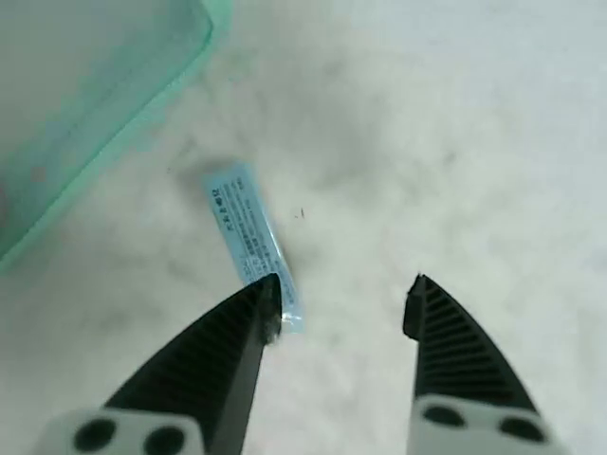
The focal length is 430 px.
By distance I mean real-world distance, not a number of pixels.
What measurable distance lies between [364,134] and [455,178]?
0.04 m

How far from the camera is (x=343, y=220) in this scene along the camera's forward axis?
169mm

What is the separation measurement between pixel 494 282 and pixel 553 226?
3.2cm

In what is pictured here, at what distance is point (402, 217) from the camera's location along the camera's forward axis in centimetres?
17.0

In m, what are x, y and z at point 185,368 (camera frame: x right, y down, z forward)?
(-0.027, 0.030, 0.090)

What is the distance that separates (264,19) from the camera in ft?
0.51

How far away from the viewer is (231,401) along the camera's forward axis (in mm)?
88

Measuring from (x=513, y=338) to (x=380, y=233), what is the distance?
0.234 feet

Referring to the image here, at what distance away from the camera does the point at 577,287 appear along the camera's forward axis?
0.577 ft

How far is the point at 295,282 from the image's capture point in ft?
0.56

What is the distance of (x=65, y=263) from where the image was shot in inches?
6.66

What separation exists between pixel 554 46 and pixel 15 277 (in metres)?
0.23

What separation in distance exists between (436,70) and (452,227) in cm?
6.1

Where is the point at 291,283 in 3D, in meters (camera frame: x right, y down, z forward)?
(-0.009, 0.023, 0.172)

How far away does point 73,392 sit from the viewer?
6.95 inches

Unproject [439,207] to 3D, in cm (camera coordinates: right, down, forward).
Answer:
(5.0, -0.8, 16.9)

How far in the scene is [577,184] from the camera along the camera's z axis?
170mm

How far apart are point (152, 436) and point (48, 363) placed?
135mm
